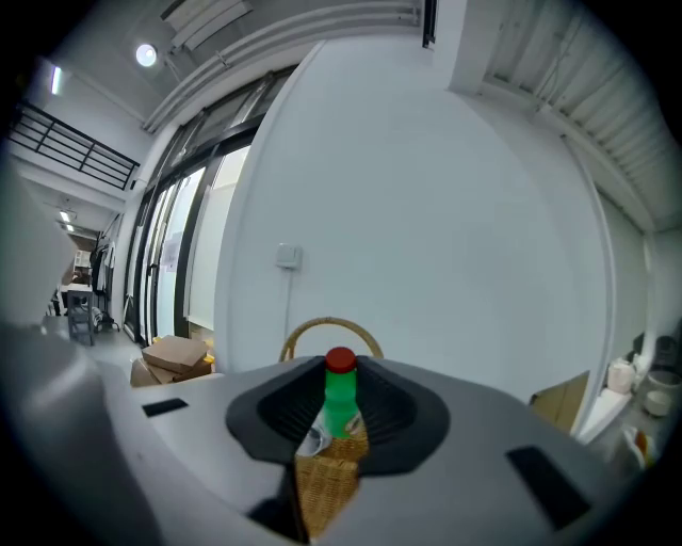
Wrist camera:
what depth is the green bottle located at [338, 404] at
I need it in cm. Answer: Its depth is about 10.6 centimetres.
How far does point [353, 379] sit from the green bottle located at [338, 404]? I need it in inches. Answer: My estimate is 1.2 inches.
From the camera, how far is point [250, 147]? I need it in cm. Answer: Maybe 69.0 centimetres.
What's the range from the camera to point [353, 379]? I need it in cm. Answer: Somewhere near 10.0 centimetres.
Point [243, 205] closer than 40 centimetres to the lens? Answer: no
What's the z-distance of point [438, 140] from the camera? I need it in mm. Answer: The depth is 530 millimetres.
